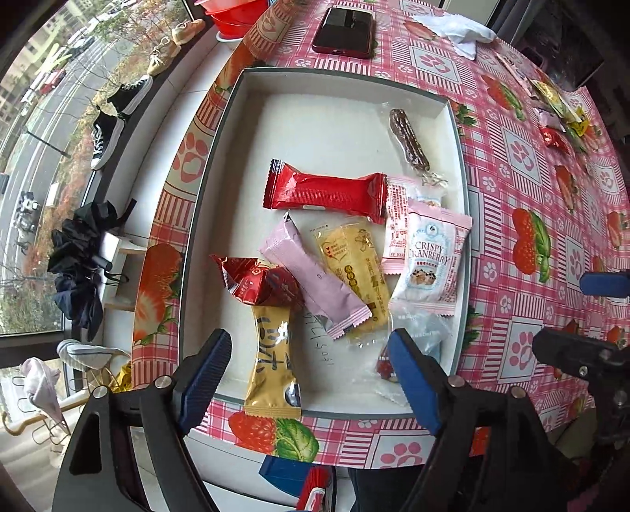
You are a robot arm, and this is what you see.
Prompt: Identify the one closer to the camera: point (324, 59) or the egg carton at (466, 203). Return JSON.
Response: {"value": null}

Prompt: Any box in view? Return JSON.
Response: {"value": true}

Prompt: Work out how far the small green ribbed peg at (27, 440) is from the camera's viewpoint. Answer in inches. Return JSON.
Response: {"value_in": null}

